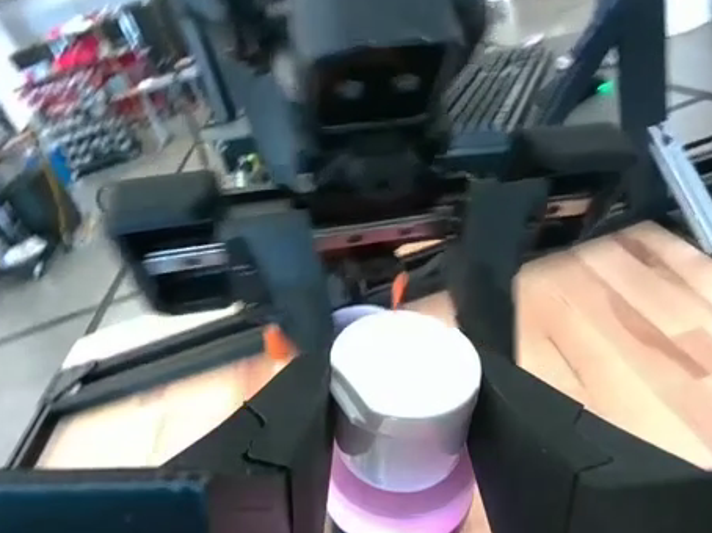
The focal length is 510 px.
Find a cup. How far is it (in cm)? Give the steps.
Position in the image: (403, 358)
Endpoints: (406, 311), (406, 491)
Size in pixels = 491 - 311 = 180 px
Physical size ≈ 3.3 cm
Distance = focal length * physical size / size in pixels = 510 * 3.3 / 180 = 9.3 cm
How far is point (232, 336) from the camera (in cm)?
60.3
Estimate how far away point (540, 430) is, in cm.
6.8
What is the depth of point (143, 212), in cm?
16.0
